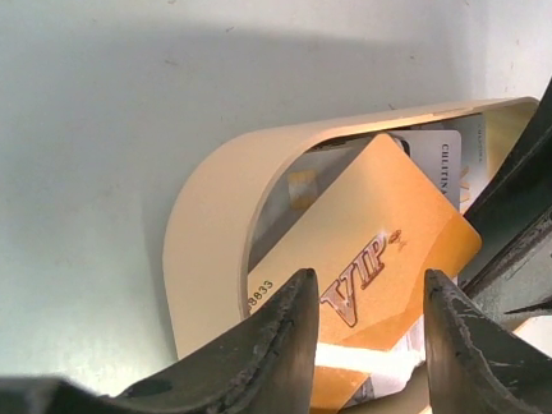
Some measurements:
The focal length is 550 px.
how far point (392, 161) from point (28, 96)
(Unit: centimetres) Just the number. 9.8
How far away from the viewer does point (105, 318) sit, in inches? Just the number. 6.1
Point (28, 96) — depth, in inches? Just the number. 5.5
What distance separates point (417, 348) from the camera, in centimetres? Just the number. 18.7
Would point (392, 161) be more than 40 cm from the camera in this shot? No
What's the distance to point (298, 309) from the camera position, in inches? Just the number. 4.5
